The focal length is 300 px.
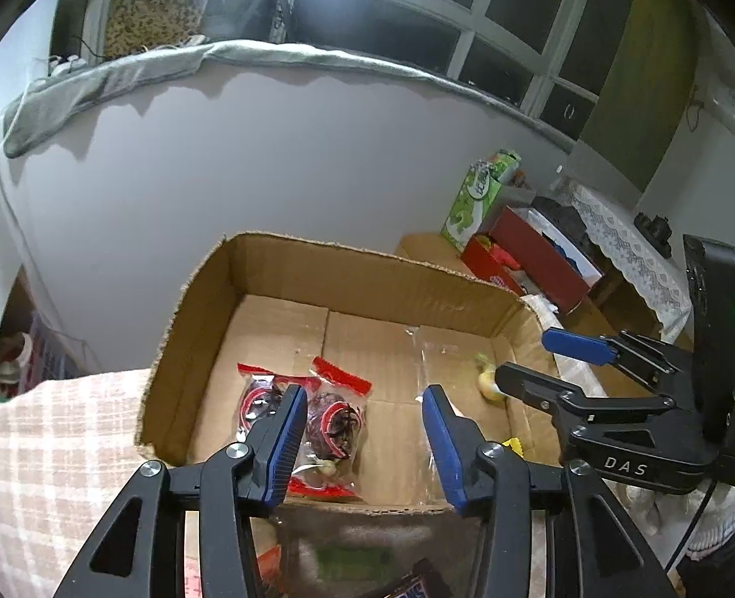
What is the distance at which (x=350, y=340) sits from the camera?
24.2 cm

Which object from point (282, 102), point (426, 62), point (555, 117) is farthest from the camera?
point (555, 117)

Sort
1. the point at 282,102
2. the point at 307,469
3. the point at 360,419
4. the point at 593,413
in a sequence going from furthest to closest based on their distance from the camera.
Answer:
1. the point at 282,102
2. the point at 360,419
3. the point at 307,469
4. the point at 593,413

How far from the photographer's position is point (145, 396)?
0.112 m

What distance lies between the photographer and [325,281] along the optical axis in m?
0.238

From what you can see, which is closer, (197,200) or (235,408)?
(235,408)

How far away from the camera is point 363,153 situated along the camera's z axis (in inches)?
22.76

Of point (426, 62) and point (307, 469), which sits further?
point (426, 62)

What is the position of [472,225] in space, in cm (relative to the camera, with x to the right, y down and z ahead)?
(28.6, -20.3, 78.2)

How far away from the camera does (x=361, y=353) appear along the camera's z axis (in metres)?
0.236

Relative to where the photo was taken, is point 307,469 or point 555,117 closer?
point 307,469

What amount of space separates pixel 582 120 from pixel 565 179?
1.331 metres

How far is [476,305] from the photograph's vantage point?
25.4 centimetres

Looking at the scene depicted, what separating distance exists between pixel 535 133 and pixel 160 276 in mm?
1063

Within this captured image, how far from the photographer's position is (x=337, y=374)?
0.625 feet

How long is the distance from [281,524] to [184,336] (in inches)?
4.98

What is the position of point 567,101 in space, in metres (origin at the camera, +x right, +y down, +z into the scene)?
(1.362, -1.369, 1.406)

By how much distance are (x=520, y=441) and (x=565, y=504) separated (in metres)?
0.176

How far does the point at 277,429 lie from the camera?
0.287 feet

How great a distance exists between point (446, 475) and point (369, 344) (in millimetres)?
172

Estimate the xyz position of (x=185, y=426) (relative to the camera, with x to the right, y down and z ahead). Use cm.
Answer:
(-11.1, 7.6, 14.9)

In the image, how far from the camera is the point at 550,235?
0.750m
